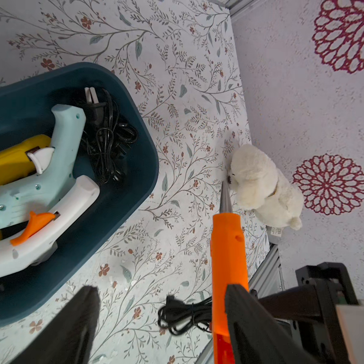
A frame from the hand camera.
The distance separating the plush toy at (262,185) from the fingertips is 420 mm.
